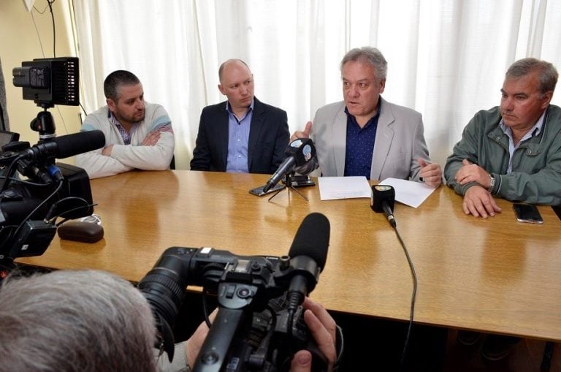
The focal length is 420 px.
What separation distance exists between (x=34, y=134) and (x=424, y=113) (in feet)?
9.53

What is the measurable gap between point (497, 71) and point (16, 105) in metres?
3.34

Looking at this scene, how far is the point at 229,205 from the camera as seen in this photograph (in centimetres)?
176

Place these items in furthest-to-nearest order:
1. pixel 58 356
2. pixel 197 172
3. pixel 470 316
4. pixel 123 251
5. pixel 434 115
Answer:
pixel 434 115 → pixel 197 172 → pixel 123 251 → pixel 470 316 → pixel 58 356

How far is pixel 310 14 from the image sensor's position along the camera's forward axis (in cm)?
280

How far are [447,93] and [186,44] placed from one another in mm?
1915

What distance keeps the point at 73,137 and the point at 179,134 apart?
8.06ft

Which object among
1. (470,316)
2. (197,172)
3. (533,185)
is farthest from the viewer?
(197,172)

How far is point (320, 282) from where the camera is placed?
1.17m

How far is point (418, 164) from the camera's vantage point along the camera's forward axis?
85.1 inches

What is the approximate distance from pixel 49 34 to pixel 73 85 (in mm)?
2334

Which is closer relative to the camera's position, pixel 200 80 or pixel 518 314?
pixel 518 314

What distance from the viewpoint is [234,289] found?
0.59 m

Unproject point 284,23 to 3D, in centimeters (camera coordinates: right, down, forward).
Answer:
(3, -114, 291)

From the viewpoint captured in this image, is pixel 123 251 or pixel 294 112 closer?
pixel 123 251

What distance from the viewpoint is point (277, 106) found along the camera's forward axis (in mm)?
3080

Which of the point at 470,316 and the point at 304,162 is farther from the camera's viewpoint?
the point at 304,162

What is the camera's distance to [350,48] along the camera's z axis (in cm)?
280

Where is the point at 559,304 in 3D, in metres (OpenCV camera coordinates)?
(0.70, 0.30, 1.04)

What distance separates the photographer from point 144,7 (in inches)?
125

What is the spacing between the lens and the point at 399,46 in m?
2.71

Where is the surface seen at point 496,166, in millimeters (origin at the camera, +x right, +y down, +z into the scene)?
(1045, -92, 2020)

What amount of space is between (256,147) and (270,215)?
3.32 ft
